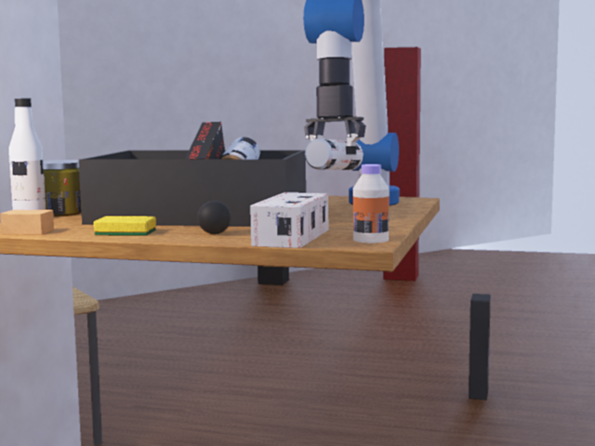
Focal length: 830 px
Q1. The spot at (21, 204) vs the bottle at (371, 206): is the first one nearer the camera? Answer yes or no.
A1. no

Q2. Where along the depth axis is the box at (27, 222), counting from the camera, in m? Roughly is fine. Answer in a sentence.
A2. Relative to the camera, the box at (27, 222) sits at a depth of 1.4 m.

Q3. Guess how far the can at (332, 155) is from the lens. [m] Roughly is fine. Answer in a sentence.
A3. Seen from the camera, the can at (332, 155) lies at a depth of 1.4 m.

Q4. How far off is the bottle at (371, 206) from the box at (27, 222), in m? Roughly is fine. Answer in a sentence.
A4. In the real scene, the box at (27, 222) and the bottle at (371, 206) are separated by 0.6 m, point to point.

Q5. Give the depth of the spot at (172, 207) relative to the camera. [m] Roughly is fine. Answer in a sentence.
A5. Seen from the camera, the spot at (172, 207) lies at a depth of 1.5 m.

